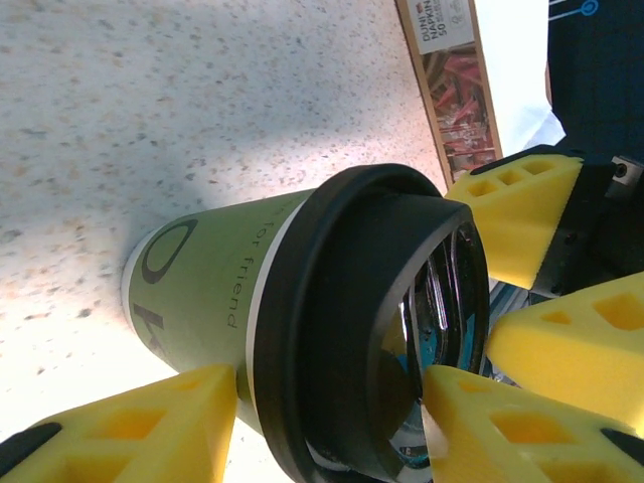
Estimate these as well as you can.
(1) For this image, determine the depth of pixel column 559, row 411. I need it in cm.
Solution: About 6.8cm
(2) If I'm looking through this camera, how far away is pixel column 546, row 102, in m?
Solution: About 0.468m
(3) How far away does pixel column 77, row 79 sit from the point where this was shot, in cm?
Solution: About 14.2cm
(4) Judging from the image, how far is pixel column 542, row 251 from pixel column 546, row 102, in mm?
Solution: About 396mm
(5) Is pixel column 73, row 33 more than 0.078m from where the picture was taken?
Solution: Yes
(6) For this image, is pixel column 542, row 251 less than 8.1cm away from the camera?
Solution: No
